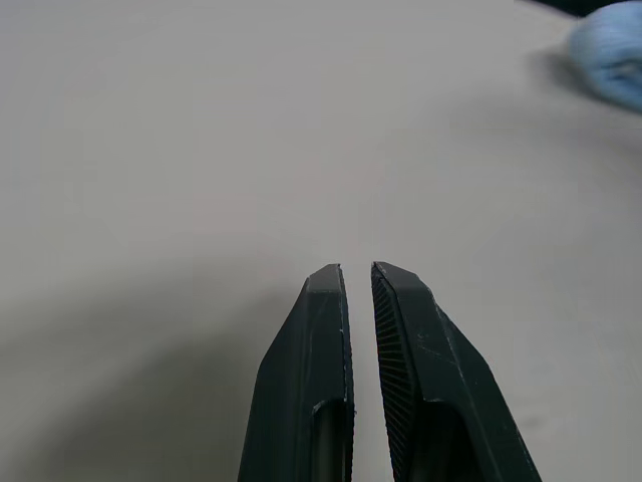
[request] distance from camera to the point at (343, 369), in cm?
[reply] roughly 6.2 centimetres
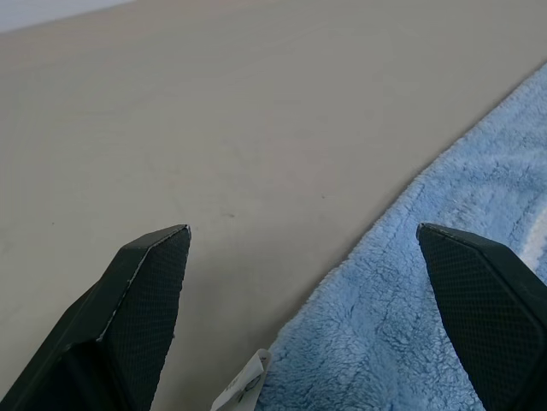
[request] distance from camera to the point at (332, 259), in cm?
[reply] roughly 15.5 centimetres
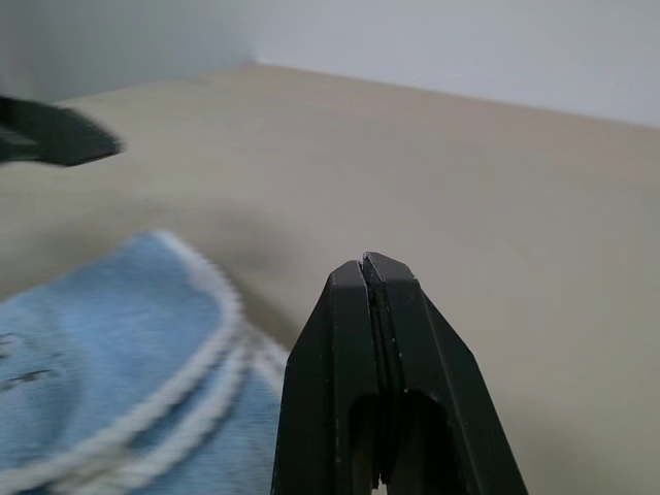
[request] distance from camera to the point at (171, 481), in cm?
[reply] roughly 13.9 centimetres
